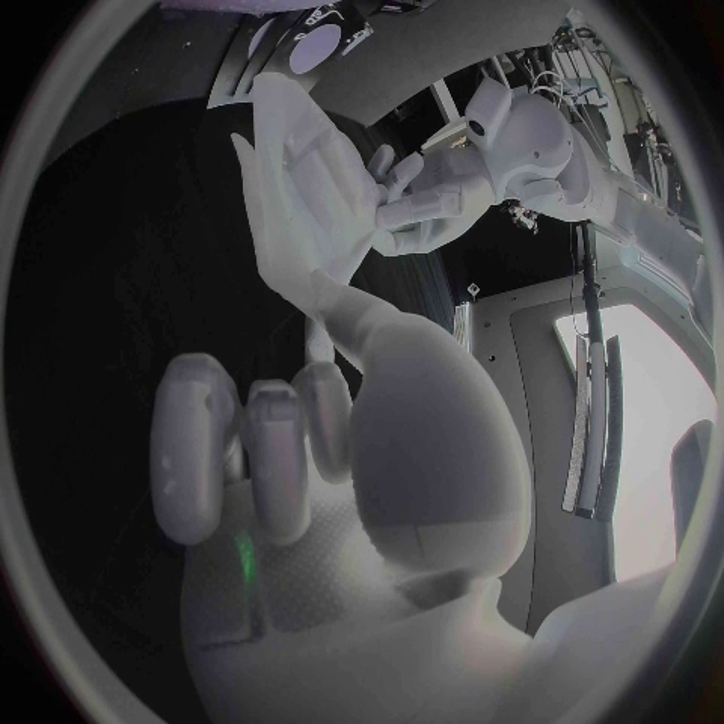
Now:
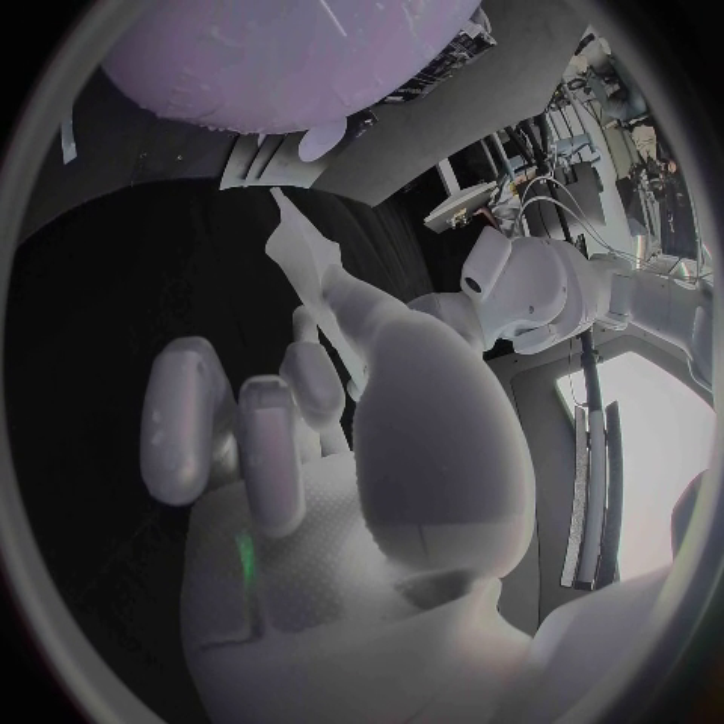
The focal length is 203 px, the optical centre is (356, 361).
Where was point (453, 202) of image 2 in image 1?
[451, 130]
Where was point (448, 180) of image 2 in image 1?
[446, 106]
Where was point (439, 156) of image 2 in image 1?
[438, 73]
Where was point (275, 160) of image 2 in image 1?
[265, 72]
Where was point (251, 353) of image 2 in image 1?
[247, 285]
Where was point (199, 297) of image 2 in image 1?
[190, 236]
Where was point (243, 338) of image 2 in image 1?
[238, 270]
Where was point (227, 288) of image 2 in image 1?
[217, 223]
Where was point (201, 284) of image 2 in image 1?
[190, 222]
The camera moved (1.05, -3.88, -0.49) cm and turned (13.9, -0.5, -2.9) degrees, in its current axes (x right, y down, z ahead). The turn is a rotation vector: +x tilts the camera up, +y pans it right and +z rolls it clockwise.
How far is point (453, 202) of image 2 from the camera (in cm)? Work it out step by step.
Match in image 1: (451, 130)
Lens distortion: too large to triangulate
Depth ~ 108.5 cm
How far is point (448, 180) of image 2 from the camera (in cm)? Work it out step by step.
Match in image 1: (446, 106)
Lens distortion: too large to triangulate
Depth ~ 114.5 cm
